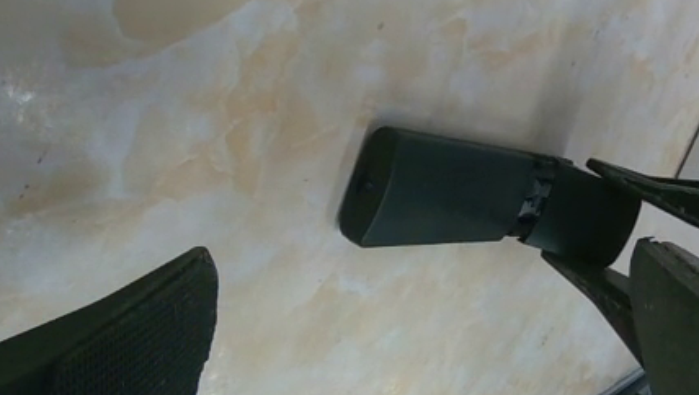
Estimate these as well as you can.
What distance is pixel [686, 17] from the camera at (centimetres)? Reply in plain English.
Around 37.1 cm.
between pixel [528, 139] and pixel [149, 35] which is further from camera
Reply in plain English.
That's pixel [528, 139].
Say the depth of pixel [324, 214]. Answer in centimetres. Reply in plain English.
Its depth is about 22.0 cm.
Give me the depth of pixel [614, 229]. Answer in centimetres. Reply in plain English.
About 30.8 cm.
